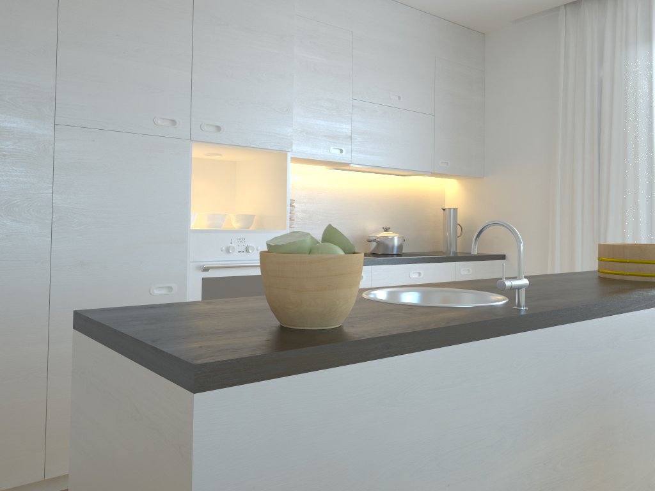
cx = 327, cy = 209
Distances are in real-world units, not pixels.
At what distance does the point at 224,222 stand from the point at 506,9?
2524 mm

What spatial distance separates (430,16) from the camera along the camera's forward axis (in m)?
4.12

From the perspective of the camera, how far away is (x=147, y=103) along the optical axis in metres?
2.59

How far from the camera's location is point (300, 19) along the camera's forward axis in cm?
338

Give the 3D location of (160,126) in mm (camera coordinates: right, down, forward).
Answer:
(-774, -384, 2621)

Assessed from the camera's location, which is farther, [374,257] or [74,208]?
[374,257]

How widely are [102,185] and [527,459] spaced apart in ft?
6.45

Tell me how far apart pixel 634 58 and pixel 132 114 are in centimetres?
303

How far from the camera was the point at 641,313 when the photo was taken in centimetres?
166

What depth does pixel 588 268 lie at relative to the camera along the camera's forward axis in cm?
374

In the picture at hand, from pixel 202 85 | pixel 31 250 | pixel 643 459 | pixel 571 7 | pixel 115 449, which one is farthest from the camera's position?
pixel 571 7

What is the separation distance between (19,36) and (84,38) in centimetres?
25

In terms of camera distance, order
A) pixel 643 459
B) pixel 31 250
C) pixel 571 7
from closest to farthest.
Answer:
pixel 643 459
pixel 31 250
pixel 571 7

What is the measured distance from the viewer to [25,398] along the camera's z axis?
2255 millimetres

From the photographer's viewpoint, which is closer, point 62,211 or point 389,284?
point 62,211

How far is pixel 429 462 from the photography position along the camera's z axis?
42.2 inches

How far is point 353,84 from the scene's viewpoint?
3.64 m

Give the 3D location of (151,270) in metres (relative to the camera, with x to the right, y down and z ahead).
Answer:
(-0.80, 0.28, 2.58)

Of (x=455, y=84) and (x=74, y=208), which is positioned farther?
(x=455, y=84)

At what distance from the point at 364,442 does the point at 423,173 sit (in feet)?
10.6

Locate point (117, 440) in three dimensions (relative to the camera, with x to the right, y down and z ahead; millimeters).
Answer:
(-373, 409, 1004)

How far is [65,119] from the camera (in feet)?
7.76

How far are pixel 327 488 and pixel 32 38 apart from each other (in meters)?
2.15
